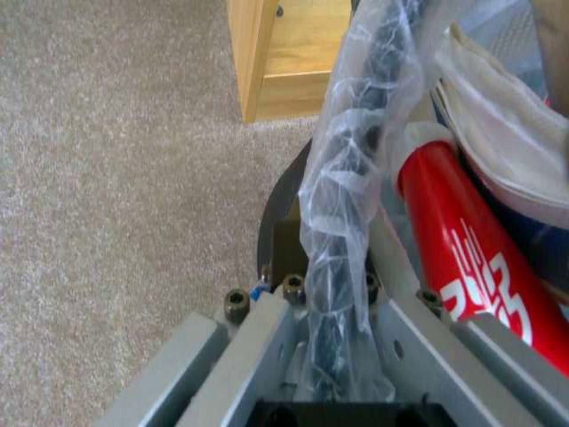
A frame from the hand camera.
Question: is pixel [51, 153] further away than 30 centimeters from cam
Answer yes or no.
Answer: yes

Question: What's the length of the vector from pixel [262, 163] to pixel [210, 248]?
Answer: approximately 12.1 centimeters

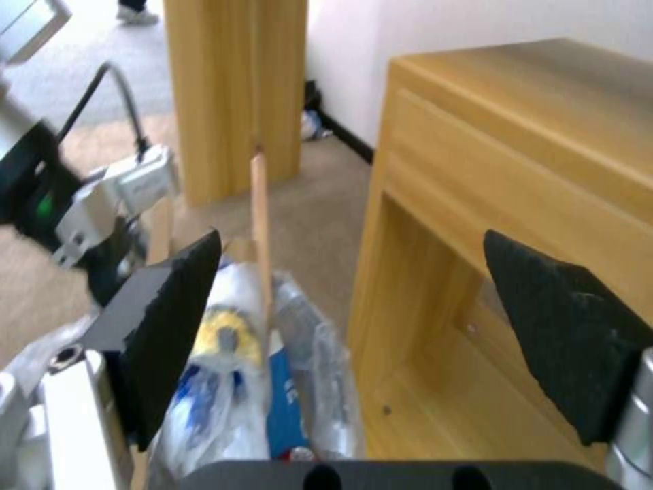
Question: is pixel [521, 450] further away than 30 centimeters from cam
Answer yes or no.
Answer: yes

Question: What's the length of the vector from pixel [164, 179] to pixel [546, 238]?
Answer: approximately 35.7 centimeters

